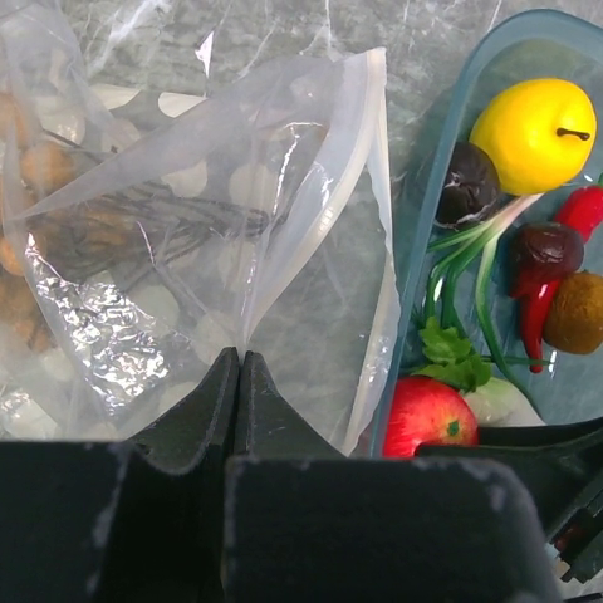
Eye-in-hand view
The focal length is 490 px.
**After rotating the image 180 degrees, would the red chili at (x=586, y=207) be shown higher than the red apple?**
No.

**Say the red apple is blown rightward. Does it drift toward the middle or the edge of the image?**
The edge.

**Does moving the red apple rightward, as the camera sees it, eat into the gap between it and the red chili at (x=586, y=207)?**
Yes.

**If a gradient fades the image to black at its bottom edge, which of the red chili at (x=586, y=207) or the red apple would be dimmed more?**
The red apple.

